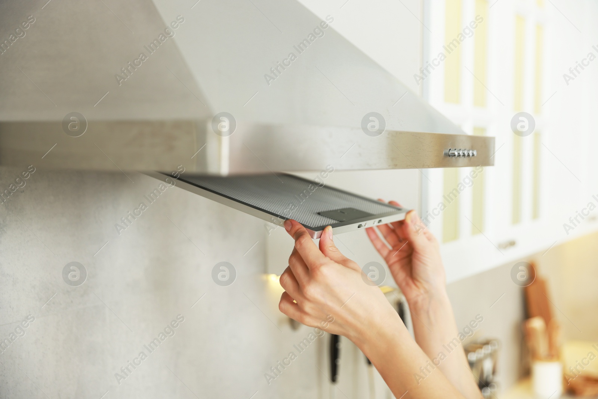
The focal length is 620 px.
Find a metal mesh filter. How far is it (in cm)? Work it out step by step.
Position in the image: (288, 195)
Endpoints: (181, 177), (396, 210)
Apparent span = √((396 - 181)² + (210 - 177)²) = 218 px
Real span ≈ 30.0 cm
Depth = focal length · real span / apparent span = 620 · 30.0 / 218 = 85.3 cm
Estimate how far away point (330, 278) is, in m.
0.744
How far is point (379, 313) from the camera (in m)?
0.774
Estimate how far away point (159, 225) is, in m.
0.977
